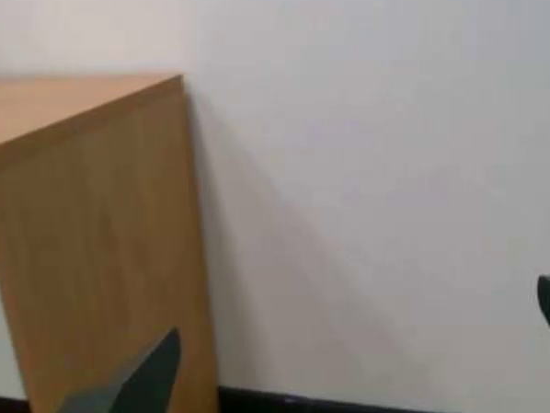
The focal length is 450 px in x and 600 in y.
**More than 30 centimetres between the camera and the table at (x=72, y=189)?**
Yes.

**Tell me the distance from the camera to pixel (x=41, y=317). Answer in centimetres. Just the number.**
39.6

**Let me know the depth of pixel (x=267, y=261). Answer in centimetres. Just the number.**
66.1

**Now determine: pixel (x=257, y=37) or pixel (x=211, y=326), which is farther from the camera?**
pixel (x=211, y=326)

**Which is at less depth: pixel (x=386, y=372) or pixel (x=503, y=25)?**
pixel (x=503, y=25)

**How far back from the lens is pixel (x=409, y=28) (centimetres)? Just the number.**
52.5

